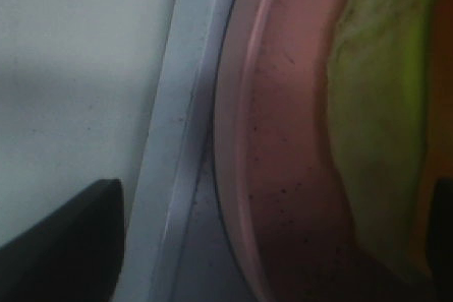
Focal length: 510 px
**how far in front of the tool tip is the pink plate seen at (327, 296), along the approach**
Still 4.1 cm.

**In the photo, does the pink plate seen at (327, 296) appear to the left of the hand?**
No.

